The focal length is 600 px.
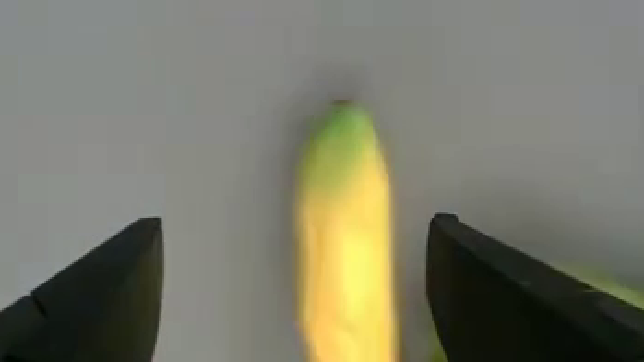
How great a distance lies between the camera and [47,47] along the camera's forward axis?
9.15 inches

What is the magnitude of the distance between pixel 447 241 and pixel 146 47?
0.17 m

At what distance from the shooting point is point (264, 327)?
0.27 m

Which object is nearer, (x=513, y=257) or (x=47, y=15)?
(x=513, y=257)

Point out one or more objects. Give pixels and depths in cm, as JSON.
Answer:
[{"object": "banana", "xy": [347, 272], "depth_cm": 22.7}]

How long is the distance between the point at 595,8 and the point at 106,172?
0.20m

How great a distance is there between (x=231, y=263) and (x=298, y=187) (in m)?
0.05

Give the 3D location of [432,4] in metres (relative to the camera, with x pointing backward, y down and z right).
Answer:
(-0.218, -0.063, 0.039)

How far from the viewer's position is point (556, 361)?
0.244ft

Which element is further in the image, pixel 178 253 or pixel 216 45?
pixel 178 253

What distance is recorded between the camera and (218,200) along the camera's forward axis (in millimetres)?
252

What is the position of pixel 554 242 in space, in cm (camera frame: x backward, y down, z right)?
(-24.6, 2.4, 8.9)

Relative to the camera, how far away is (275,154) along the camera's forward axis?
9.53 inches

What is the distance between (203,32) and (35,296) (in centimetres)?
17.1

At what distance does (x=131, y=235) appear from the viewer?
0.10 metres

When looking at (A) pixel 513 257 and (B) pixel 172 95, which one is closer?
(A) pixel 513 257

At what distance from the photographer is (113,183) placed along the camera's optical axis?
0.25m

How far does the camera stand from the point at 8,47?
0.766 ft
